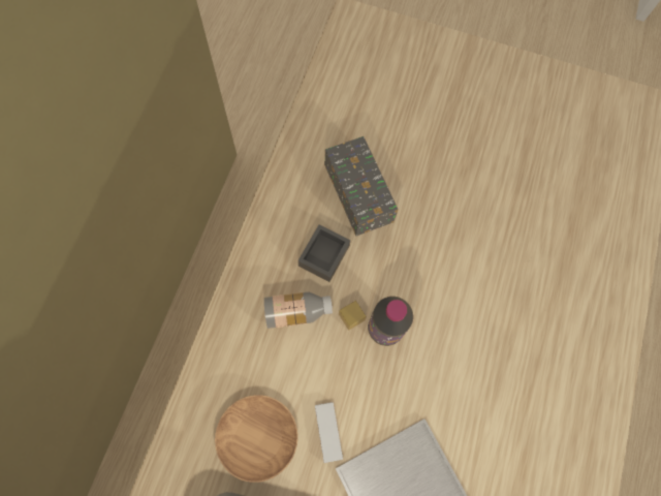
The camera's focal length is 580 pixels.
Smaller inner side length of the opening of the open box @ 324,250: 49 mm
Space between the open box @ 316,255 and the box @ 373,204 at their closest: 22 mm
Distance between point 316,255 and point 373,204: 135 mm
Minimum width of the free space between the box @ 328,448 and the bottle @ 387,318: 123 mm
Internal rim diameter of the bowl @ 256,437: 124 mm
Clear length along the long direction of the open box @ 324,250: 63 mm
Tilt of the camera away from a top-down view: 19°
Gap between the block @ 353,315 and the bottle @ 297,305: 12 mm
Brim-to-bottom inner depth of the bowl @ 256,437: 30 mm
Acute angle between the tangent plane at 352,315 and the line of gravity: 89°
